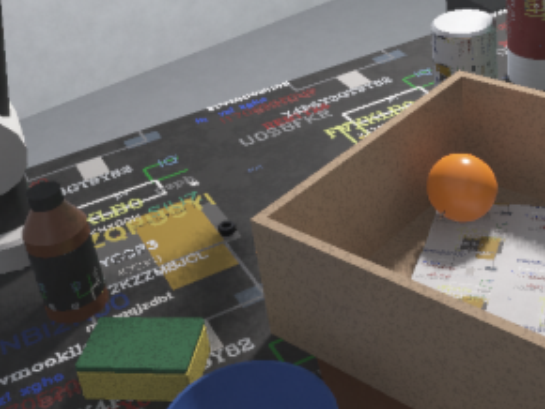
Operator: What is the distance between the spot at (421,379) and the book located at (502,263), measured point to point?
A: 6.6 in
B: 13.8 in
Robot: A
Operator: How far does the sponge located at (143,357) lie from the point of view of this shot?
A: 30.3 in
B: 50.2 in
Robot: A
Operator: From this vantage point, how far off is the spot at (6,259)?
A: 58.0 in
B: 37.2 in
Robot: B
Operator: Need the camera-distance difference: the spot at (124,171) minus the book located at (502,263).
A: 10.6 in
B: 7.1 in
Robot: A
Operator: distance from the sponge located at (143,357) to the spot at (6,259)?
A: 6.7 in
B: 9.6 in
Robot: B
